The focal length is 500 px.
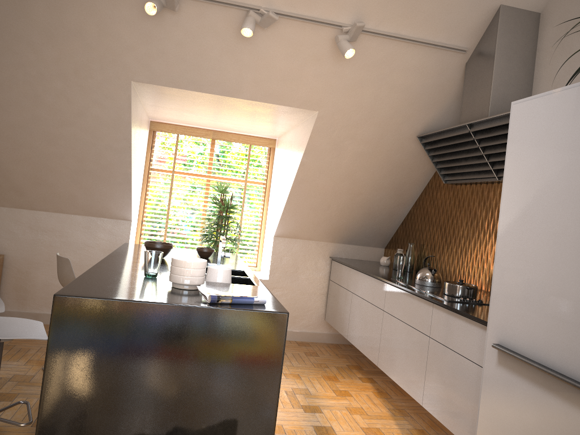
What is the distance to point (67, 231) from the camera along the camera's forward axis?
4.91m

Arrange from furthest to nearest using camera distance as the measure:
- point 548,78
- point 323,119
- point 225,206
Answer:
point 225,206 → point 323,119 → point 548,78

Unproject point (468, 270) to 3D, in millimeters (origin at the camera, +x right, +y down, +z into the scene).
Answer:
(1390, 578, 3904)

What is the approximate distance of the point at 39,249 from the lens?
4.86 meters

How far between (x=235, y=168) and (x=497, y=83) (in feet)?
10.8

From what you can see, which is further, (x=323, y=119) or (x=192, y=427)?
(x=323, y=119)

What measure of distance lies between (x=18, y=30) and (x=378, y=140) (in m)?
2.83

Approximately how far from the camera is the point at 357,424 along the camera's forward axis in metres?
3.38

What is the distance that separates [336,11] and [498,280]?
6.76 ft

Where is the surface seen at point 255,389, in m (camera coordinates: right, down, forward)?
(-0.15, 0.86, 2.23)

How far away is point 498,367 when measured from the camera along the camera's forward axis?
2197mm

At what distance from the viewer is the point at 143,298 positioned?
220 cm

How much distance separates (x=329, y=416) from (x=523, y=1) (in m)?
3.10

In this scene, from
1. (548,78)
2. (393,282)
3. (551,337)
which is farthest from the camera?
(393,282)

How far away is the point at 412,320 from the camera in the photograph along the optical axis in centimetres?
343

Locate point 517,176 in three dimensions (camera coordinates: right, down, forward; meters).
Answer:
(1.01, -0.09, 2.23)

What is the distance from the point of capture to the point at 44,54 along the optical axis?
354 centimetres

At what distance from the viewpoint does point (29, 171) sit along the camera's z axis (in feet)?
14.6

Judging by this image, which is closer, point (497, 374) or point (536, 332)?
point (536, 332)

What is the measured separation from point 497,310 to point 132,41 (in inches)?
112

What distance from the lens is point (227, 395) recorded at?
2209mm

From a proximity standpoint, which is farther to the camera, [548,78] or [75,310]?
[548,78]

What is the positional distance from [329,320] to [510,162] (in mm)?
3315
